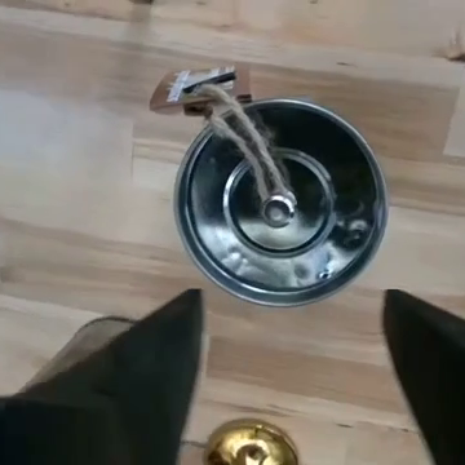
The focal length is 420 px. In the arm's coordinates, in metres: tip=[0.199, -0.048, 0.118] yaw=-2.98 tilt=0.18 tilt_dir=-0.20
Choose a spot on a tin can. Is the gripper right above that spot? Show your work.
Tin can: at (279, 206)
Spot straight below the gripper: (312, 246)
Error right in the image ≈ -0.011 m
Error up in the image ≈ 0.017 m
Image right, in the arm's axes = (cos(yaw), sin(yaw)) = (cos(-2.98), sin(-2.98)) = (-0.987, -0.161)
Image up, in the arm's axes = (-sin(yaw), cos(yaw)) = (0.161, -0.987)
Move = error right × image right + error up × image up = -0.011 × (-0.987, -0.161) + 0.017 × (0.161, -0.987) = (0.014, -0.015) m
Goal = tip + move = (0.199, -0.048) + (0.014, -0.015) = (0.213, -0.063) m
Length of the move = √(0.014² + (-0.015)²) = 0.021 m
Lined up (within 0.02 m)? 0.021 ≥ 0.02, so no
